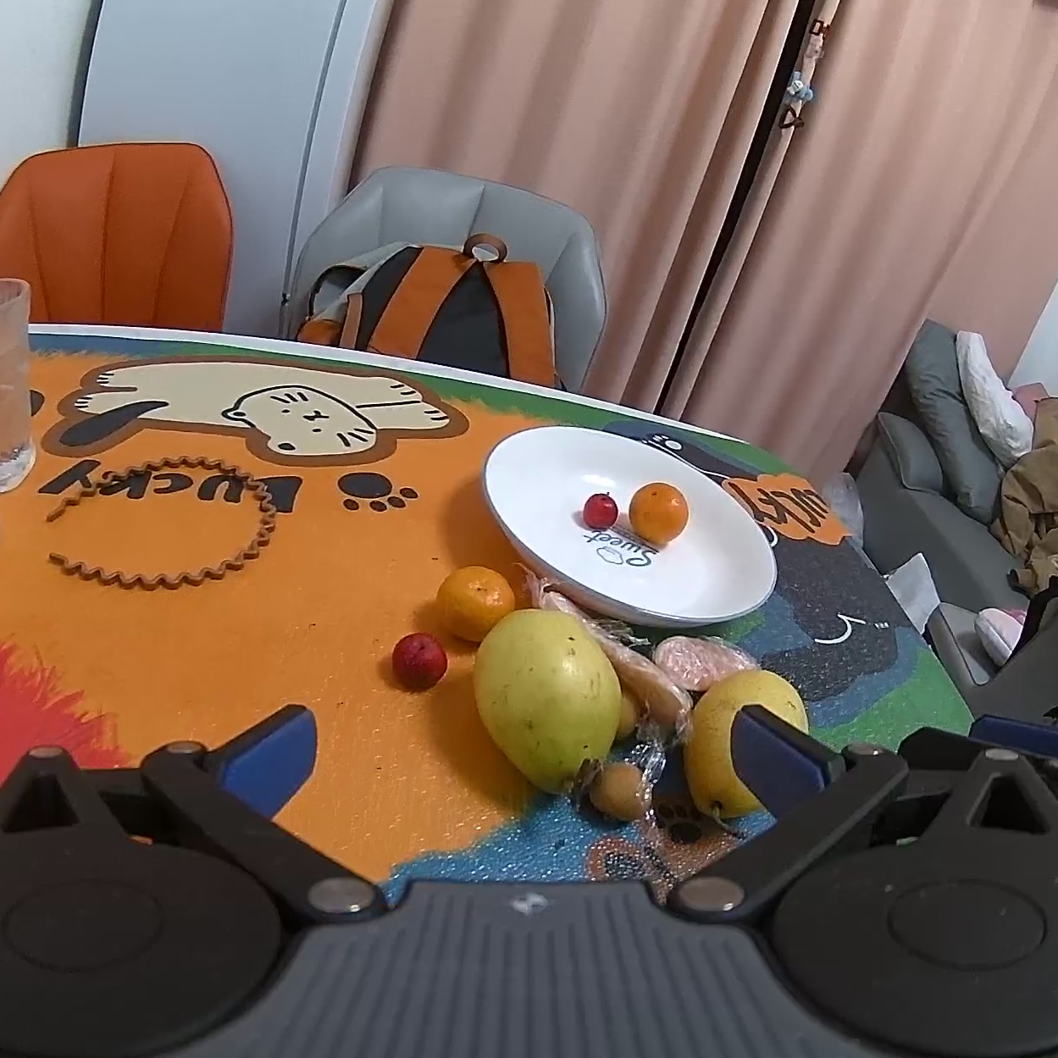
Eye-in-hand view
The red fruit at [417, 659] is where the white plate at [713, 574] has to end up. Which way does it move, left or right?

left

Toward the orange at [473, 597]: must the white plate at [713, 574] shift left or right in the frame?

left

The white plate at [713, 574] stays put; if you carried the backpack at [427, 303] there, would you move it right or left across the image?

right

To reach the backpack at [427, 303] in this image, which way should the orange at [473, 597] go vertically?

up

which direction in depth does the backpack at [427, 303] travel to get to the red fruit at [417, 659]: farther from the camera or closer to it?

closer

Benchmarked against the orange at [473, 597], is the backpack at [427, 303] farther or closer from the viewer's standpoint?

farther

